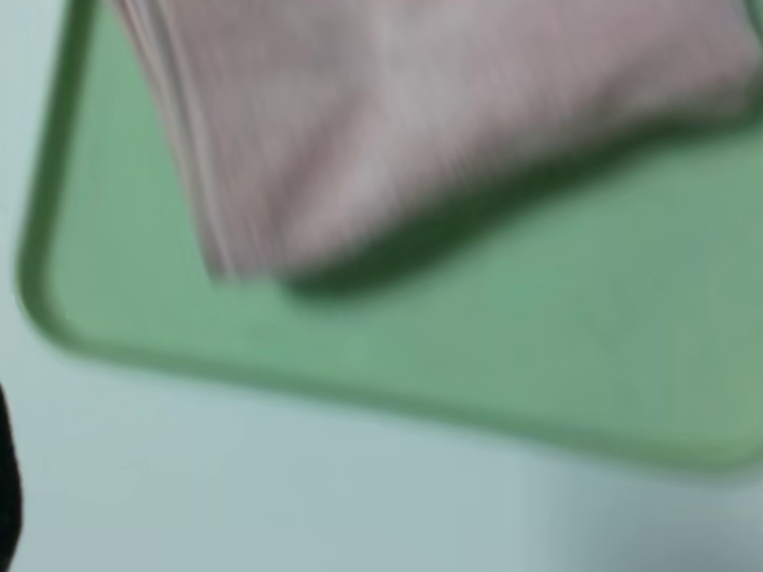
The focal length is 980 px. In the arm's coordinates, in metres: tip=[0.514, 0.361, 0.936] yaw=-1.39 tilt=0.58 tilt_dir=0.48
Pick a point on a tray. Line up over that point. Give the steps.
Tray: pixel (637, 287)
Where the gripper would land: (510, 377)
Offset right in the picture ~ 0.040 m
Offset up in the picture ~ 0.027 m
Picture right, in the arm's axes = (cos(yaw), sin(yaw)) = (cos(-1.39), sin(-1.39)) = (0.180, -0.984)
Picture up, in the arm's axes = (-sin(yaw), cos(yaw)) = (0.984, 0.180)
Move = offset right * picture right + offset up * picture up = 0.040 * (0.180, -0.984) + 0.027 * (0.984, 0.180) = (0.034, -0.035) m
Target = tip + move = (0.514, 0.361) + (0.034, -0.035) = (0.548, 0.326) m
Distance to move = sqrt(0.034**2 + (-0.035)**2) = 0.049 m
Lined up before moving (within 0.02 m)? 0.049 >= 0.02, so no
